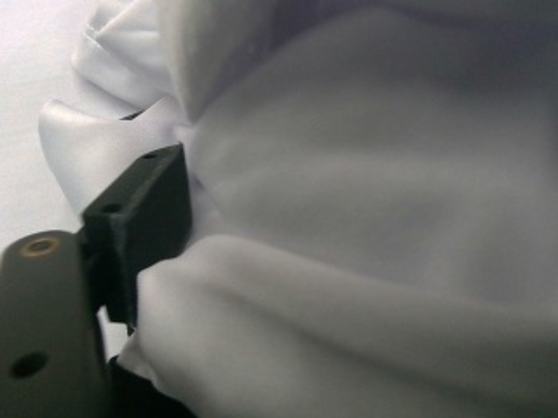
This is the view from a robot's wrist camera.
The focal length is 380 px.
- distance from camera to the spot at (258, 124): 4.0 inches.
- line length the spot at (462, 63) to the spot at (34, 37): 5.6 inches.
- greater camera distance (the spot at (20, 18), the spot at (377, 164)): The spot at (20, 18).
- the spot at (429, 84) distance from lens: 4.4 inches.
